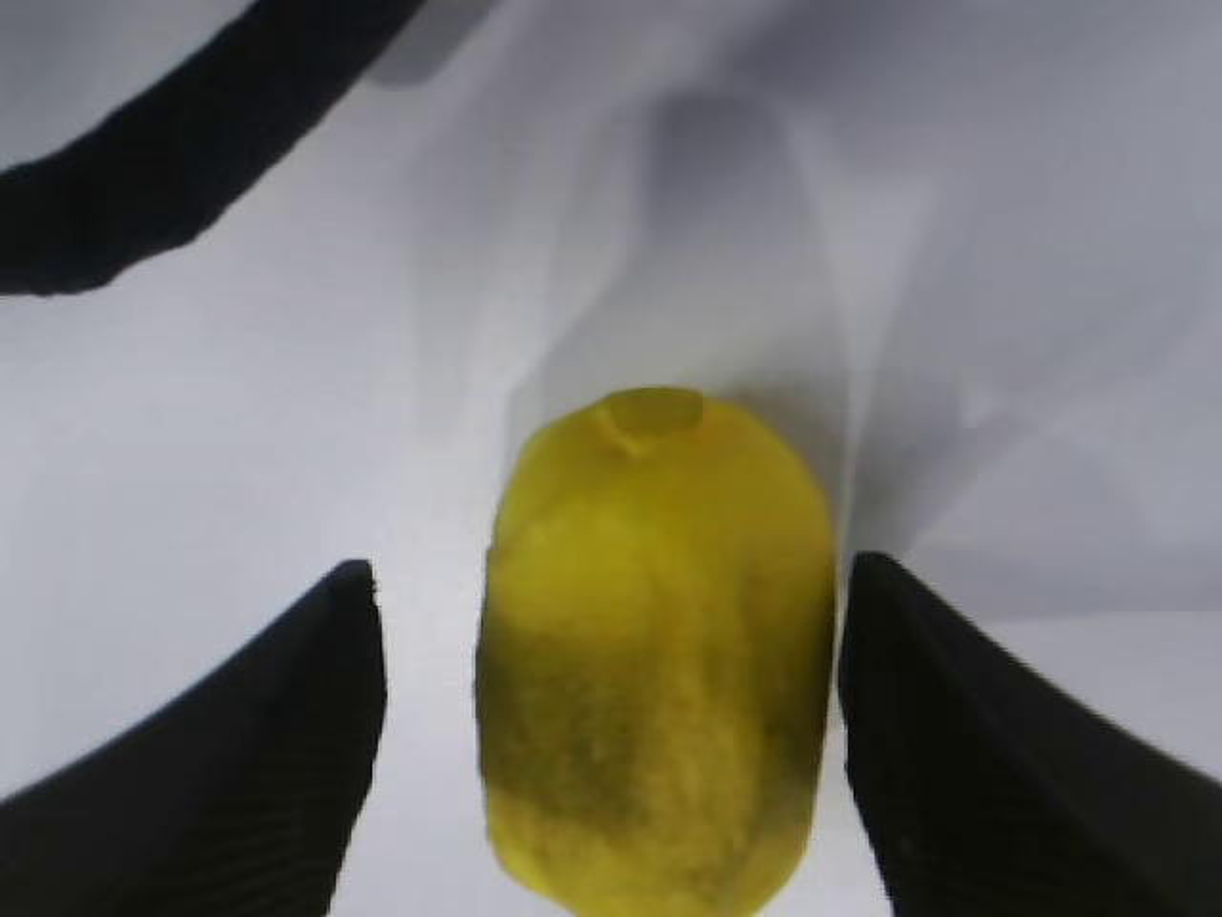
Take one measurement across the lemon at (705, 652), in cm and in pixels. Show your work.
Real span ≈ 3.9 cm
Edges: (478, 652), (831, 652)
Span in the image = 831 - 478 = 353 px
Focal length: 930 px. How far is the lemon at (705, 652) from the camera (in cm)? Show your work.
Depth = focal length × real span / span in the image = 930 × 3.9 / 353 = 10.3 cm
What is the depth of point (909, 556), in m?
0.128
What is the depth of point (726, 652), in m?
0.095
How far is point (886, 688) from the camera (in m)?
0.103
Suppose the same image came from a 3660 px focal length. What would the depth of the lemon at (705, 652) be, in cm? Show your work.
Depth = focal length × real span / span in the image = 3660 × 3.9 / 353 = 40.4 cm
